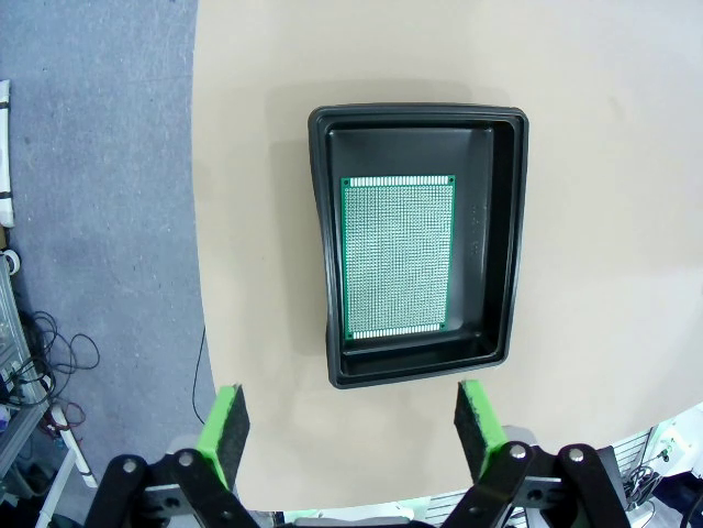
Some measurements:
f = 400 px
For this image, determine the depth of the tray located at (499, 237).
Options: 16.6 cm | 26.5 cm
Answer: 26.5 cm
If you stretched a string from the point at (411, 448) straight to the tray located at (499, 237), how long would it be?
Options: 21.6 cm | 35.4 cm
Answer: 21.6 cm
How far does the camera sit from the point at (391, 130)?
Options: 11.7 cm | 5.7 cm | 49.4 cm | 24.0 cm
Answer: 24.0 cm
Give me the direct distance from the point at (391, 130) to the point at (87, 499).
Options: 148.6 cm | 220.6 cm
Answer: 220.6 cm
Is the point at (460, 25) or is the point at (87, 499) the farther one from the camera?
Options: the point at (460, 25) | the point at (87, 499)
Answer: the point at (87, 499)
